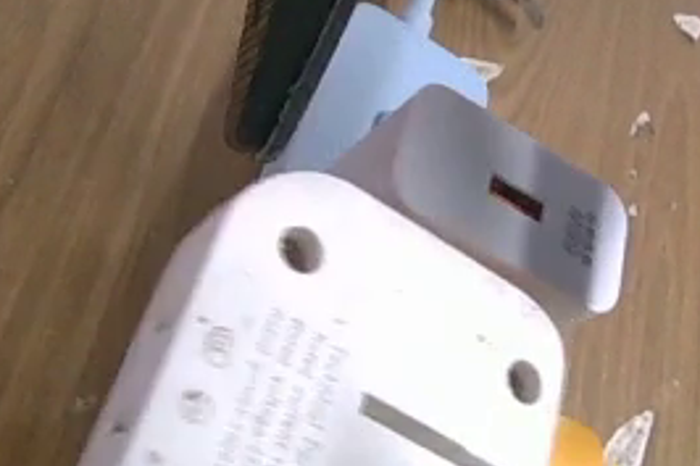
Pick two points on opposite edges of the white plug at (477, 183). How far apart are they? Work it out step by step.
Actual size: about 5.3 cm
Endpoints: (384, 120), (620, 279)
Size in pixels = sqrt((620 - 384)^2 + (279 - 120)^2) = 285 px
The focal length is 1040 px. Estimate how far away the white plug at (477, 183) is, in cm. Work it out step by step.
Depth = focal length * actual size / size in pixels = 1040 * 5.3 / 285 = 19.3 cm
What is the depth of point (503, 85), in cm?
31.7
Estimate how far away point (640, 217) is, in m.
0.33
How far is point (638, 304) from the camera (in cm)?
31.1
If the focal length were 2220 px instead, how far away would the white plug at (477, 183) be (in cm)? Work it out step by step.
Depth = focal length * actual size / size in pixels = 2220 * 5.3 / 285 = 41.3 cm
